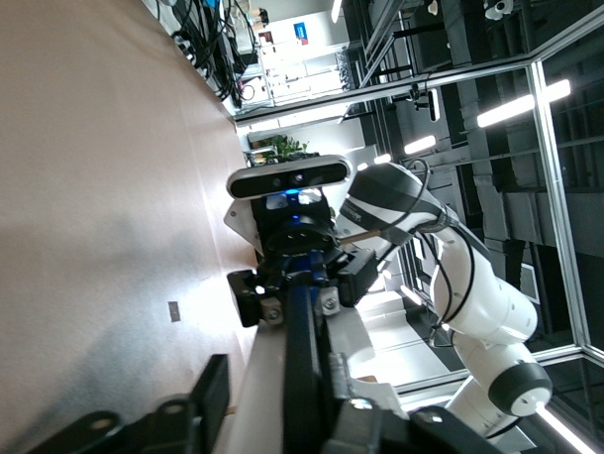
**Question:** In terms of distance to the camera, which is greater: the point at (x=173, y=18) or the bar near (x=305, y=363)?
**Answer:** point at (x=173, y=18)

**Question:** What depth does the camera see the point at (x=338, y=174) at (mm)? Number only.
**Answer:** 298

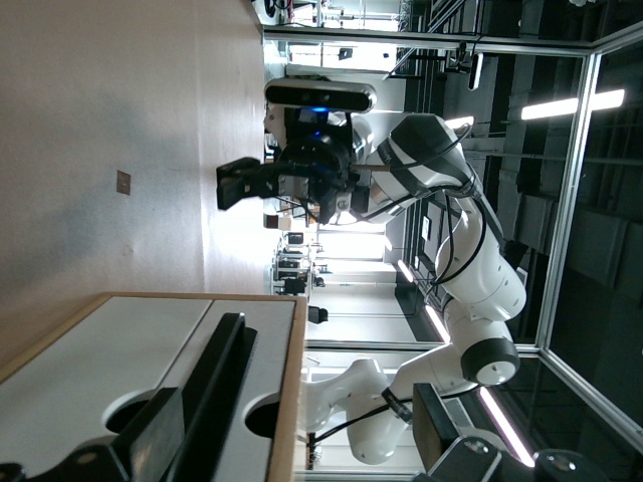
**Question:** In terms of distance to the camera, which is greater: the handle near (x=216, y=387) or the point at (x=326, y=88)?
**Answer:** point at (x=326, y=88)

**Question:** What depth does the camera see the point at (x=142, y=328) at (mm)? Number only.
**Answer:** 328

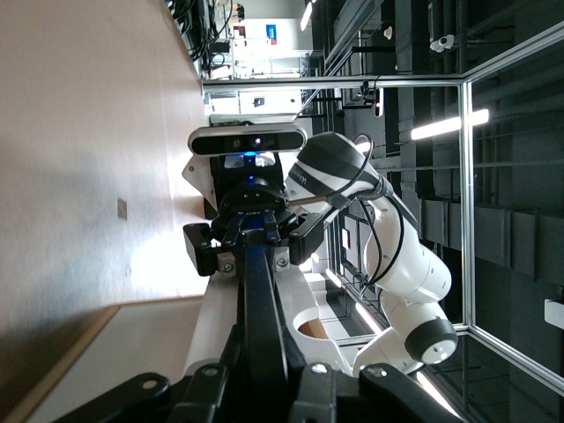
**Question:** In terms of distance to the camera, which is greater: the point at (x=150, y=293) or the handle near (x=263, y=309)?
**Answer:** point at (x=150, y=293)

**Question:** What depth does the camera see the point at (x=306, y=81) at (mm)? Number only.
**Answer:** 1415

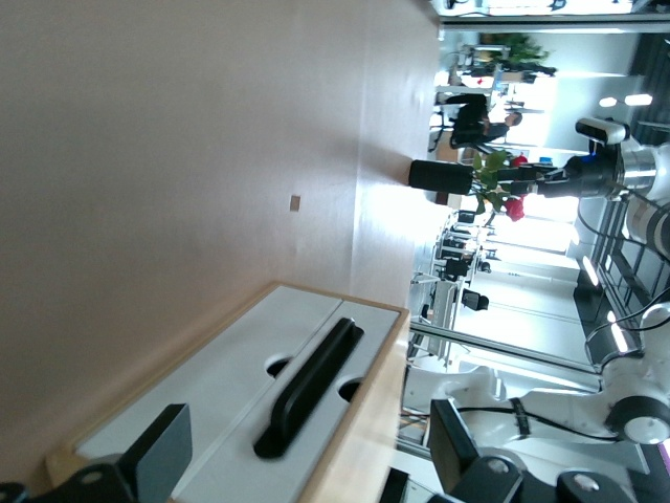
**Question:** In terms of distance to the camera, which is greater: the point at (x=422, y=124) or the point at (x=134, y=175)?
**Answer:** point at (x=422, y=124)

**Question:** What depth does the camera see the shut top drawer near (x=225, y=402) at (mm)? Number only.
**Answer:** 372

